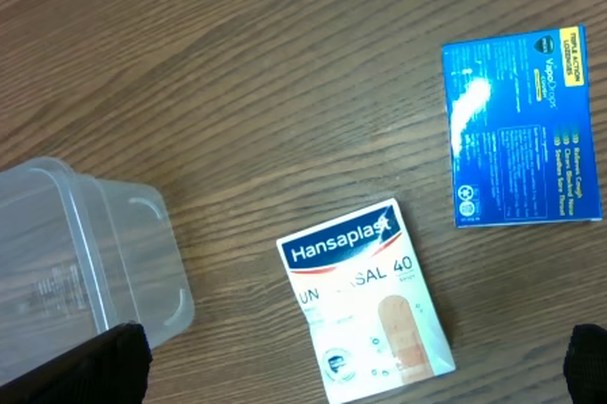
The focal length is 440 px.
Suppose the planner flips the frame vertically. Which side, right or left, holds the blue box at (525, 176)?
Right

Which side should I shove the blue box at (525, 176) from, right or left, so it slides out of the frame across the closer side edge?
Left

